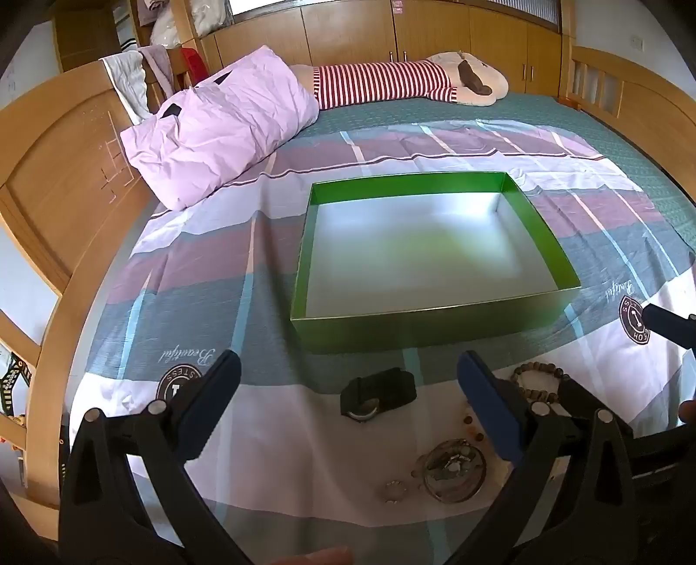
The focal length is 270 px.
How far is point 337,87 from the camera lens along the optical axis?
0.770 meters

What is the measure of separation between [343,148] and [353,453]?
57.7 cm

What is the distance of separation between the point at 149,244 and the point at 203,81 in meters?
0.491

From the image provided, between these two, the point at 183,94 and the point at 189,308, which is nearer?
the point at 189,308

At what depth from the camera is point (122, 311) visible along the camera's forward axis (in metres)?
0.330

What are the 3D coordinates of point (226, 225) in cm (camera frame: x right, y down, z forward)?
(-21.2, -9.0, 43.1)

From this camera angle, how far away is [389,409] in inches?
8.47

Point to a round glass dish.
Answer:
[455,470]

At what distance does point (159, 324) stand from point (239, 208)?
254 mm

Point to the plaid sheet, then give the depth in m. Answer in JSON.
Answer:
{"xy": [196, 283], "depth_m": 0.352}

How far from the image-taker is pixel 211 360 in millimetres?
270

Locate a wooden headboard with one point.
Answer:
(57, 174)

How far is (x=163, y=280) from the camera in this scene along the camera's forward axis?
365 millimetres

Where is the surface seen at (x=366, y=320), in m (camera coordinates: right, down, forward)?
(0.015, 0.035, 0.209)

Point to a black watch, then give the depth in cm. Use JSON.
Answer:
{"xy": [376, 393], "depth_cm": 18.2}

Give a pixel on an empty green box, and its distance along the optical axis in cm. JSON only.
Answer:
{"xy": [435, 324], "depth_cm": 21.5}

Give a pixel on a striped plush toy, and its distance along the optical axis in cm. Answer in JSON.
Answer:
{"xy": [392, 83], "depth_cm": 77.5}

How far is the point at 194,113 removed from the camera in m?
0.446

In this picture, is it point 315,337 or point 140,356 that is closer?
point 315,337

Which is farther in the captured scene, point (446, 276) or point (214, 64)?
point (214, 64)

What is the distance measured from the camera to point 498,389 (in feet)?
0.248

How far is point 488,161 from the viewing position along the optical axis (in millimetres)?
467

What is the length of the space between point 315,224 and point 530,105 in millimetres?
1181
